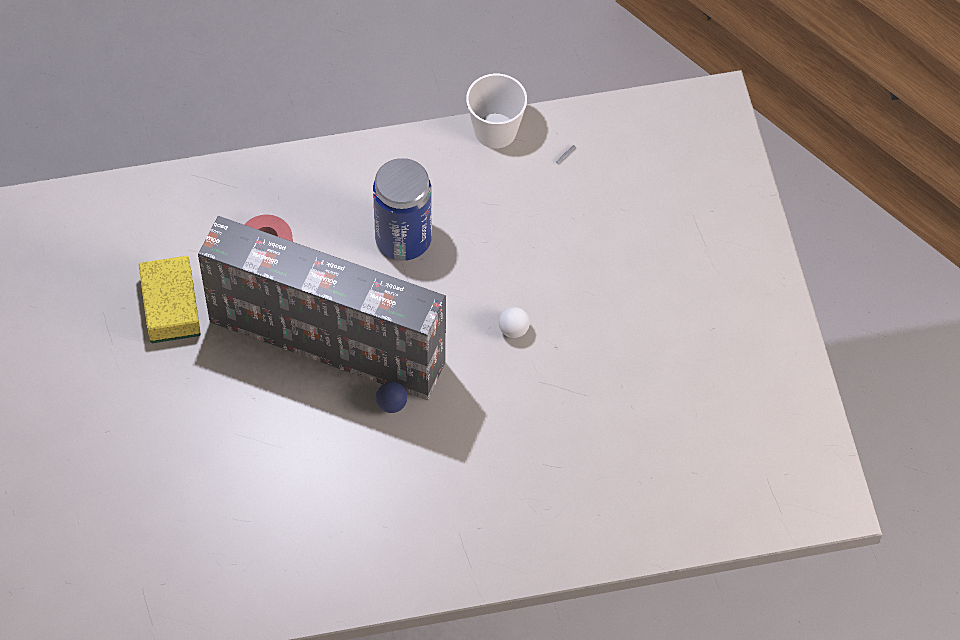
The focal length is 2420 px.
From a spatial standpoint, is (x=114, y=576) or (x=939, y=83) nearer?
(x=114, y=576)

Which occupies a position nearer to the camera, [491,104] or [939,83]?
[491,104]

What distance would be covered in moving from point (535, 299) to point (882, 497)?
108.2 centimetres

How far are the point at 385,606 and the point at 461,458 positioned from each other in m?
0.22

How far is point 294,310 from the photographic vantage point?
118.03 inches

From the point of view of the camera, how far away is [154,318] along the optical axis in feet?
10.10

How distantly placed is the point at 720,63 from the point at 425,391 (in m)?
1.53

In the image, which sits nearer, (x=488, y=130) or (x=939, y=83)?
(x=488, y=130)

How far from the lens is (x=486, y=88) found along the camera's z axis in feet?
10.62

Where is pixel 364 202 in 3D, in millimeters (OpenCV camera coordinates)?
(-153, -156, 3211)

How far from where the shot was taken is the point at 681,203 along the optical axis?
3.22 m

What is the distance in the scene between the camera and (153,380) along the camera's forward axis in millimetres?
3079

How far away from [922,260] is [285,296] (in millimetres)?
1597

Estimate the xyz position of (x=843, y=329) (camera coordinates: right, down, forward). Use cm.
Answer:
(62.1, 1.6, 414.4)

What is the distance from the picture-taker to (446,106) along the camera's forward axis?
4.35m

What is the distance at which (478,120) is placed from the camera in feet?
10.47

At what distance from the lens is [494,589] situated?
2.95m
